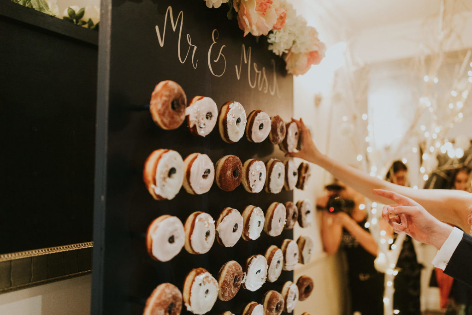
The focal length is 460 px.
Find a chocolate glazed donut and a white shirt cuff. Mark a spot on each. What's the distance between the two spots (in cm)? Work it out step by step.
Chocolate glazed donut: at (230, 280), depth ≈ 91.0 cm
White shirt cuff: at (447, 249), depth ≈ 88.4 cm
Difference across the image ≈ 42.1 cm
Depth difference = 91.0 − 88.4 = 2.6 cm
Straight-line distance = √(difference across the image² + depth difference²) = √(42.1² + 2.6²) = 42.2 cm
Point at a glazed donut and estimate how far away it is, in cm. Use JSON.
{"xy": [163, 174], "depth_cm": 75.5}
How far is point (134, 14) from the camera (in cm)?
77.0
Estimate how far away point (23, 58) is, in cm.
84.2
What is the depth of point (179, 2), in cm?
85.3
